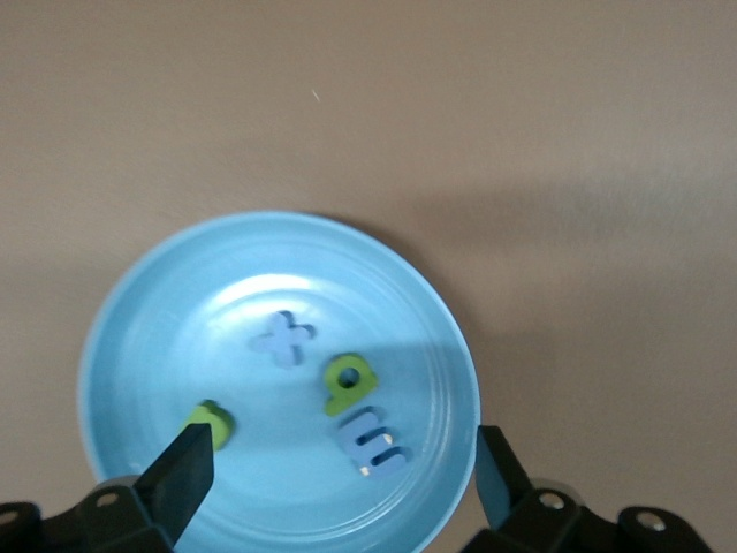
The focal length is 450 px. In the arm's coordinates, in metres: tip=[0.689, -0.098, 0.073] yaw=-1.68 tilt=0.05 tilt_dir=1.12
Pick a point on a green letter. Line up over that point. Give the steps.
Green letter: pixel (347, 383)
Spot straight below the gripper: (357, 394)
Error right in the image ≈ -0.006 m
Error up in the image ≈ 0.003 m
Image right, in the arm's axes = (cos(yaw), sin(yaw)) = (cos(-1.68), sin(-1.68)) = (-0.109, -0.994)
Image up, in the arm's axes = (-sin(yaw), cos(yaw)) = (0.994, -0.109)
Move = error right × image right + error up × image up = -0.006 × (-0.109, -0.994) + 0.003 × (0.994, -0.109) = (0.004, 0.006) m
Goal = tip + move = (0.689, -0.098) + (0.004, 0.006) = (0.693, -0.092) m
Length of the move = √(0.004² + 0.006²) = 0.007 m
Already lined up (within 0.02 m)? 0.007 < 0.02, so yes
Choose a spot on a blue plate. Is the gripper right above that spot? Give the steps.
Blue plate: pixel (128, 334)
Spot straight below the gripper: (357, 394)
Error right in the image ≈ -0.118 m
Error up in the image ≈ 0.032 m
Image right, in the arm's axes = (cos(yaw), sin(yaw)) = (cos(-1.68), sin(-1.68)) = (-0.109, -0.994)
Image up, in the arm's axes = (-sin(yaw), cos(yaw)) = (0.994, -0.109)
Move = error right × image right + error up × image up = -0.118 × (-0.109, -0.994) + 0.032 × (0.994, -0.109) = (0.045, 0.114) m
Goal = tip + move = (0.689, -0.098) + (0.045, 0.114) = (0.734, 0.016) m
Length of the move = √(0.045² + 0.114²) = 0.123 m
Lined up (within 0.02 m)? 0.123 ≥ 0.02, so no
